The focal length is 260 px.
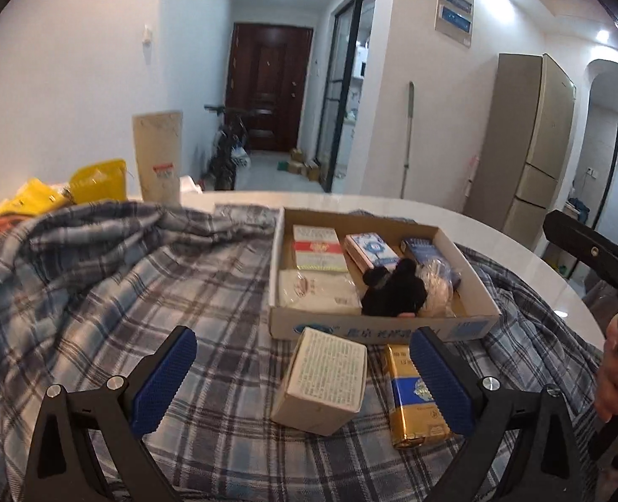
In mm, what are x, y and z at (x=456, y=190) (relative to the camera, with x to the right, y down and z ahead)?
(1116, -457, 1686)

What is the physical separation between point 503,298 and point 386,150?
137.2cm

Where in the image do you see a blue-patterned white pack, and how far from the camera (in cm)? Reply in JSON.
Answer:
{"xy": [371, 249], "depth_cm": 30.4}

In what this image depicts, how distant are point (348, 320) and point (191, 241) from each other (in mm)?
206

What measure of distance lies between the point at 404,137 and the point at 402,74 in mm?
408

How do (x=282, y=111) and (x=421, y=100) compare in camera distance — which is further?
(x=282, y=111)

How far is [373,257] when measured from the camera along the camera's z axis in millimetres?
293

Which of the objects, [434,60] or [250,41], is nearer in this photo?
[434,60]

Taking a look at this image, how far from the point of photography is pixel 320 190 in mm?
2697

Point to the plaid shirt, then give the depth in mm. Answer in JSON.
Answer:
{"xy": [114, 289], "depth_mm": 198}

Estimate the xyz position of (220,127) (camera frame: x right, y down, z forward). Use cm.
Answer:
(-78.7, -111.6, 204.4)

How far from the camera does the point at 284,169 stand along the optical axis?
3211 mm

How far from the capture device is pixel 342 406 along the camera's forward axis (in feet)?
0.38

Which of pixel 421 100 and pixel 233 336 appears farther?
pixel 421 100

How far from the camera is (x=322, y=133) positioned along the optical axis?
9.082 ft

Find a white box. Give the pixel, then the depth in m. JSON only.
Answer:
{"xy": [323, 380], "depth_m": 0.127}

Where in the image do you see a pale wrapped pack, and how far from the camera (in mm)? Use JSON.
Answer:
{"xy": [314, 291], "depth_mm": 229}

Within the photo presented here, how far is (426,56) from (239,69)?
297.5cm

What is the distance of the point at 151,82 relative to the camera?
915mm

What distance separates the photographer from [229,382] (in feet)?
0.55

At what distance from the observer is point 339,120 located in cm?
227.6
